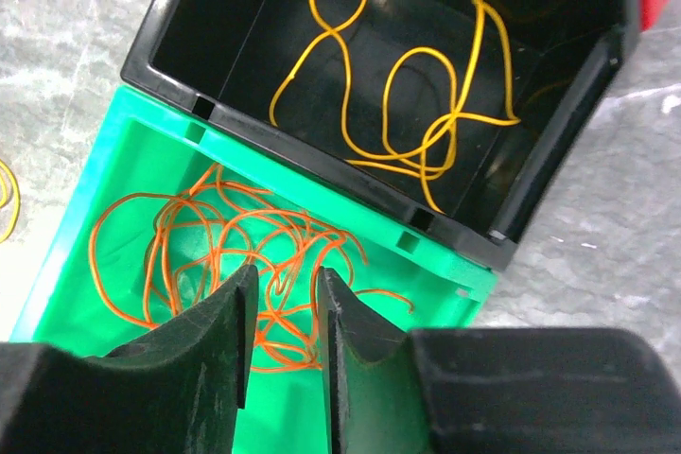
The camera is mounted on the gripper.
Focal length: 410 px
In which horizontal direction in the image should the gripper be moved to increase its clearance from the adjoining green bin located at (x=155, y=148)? Right.
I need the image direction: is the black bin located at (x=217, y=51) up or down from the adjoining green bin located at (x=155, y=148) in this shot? Up.
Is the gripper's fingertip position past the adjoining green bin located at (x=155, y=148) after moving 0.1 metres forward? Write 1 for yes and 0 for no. 1
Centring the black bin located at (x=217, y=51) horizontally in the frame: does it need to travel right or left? Right.
